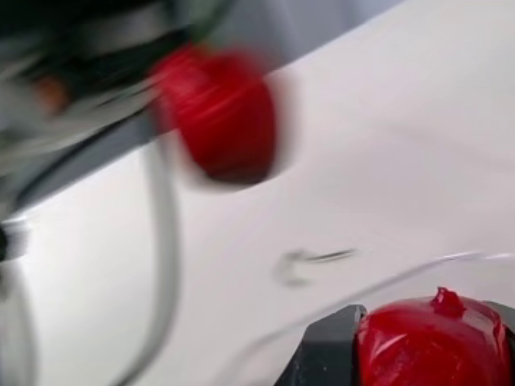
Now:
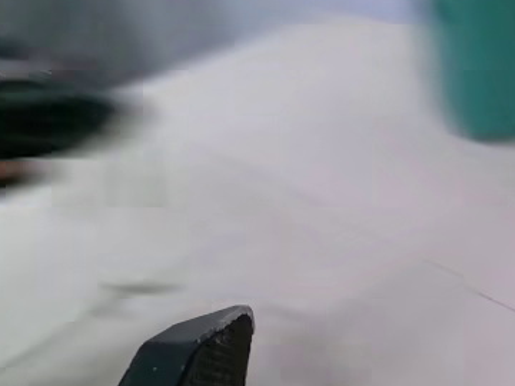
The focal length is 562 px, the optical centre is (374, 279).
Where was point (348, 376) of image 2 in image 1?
out of view
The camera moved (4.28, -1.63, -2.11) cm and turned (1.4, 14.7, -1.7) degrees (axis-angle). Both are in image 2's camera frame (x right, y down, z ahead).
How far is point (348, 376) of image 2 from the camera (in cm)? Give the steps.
In image 1: out of view, so can't triangulate
Estimated depth ≈ 32.2 cm
